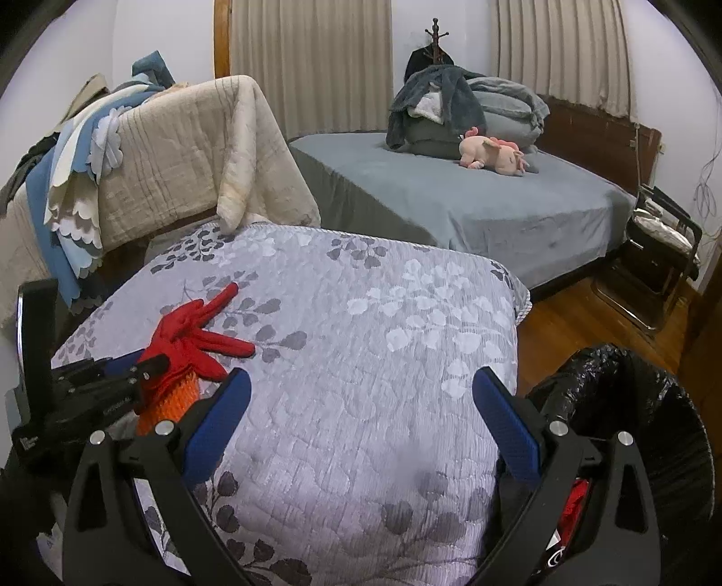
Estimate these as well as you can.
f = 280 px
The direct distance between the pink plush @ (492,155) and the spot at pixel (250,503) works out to 1258 mm.
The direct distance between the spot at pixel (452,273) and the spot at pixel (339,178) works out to 817 mm.
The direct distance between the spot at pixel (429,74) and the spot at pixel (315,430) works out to 1540 mm.
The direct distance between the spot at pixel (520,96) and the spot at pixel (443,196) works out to 930 mm.
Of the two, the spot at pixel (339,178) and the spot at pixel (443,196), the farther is the spot at pixel (339,178).
